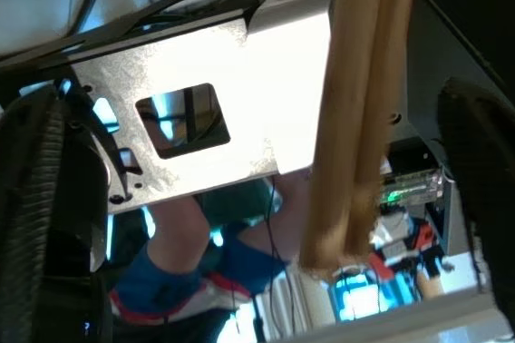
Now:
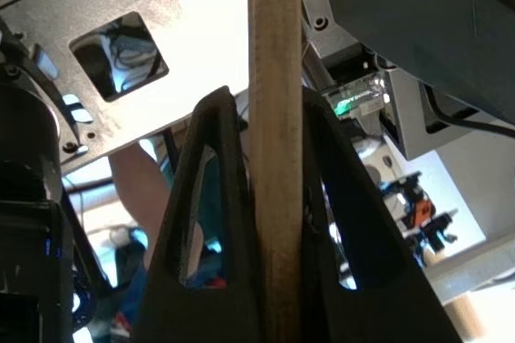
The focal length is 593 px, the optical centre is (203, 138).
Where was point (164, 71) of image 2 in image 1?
[225, 139]
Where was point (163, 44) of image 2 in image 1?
[230, 117]
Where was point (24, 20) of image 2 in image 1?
[95, 75]
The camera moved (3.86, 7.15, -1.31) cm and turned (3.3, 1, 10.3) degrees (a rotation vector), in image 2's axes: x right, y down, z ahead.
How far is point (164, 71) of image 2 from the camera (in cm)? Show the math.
In image 1: (225, 139)
Lens distortion: small
With the camera's turn undone = (225, 139) rotated by (-3.3, -1, -10.3) degrees = (218, 170)
Disparity in y = 170 - 71 = 99 px
Pixels from centre = 170 - 138 = 32 px
Depth = (focal length * move down - pixels from centre * move ahead) / disparity = (593 * 7.15 - 32 * (-1.31)) / 99 = (4239.95 - (-41.92)) / 99 = 4281.87 / 99 = 43.3 cm
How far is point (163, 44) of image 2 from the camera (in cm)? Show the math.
In image 1: (230, 117)
Lens distortion: small
With the camera's turn undone = (230, 117) rotated by (-3.3, -1, -10.3) degrees = (219, 147)
Disparity in y = 147 - 44 = 103 px
Pixels from centre = 147 - 138 = 9 px
Depth = (focal length * move down - pixels from centre * move ahead) / disparity = (593 * 7.15 - 9 * (-1.31)) / 103 = (4239.95 - (-11.79)) / 103 = 4251.74 / 103 = 41.3 cm
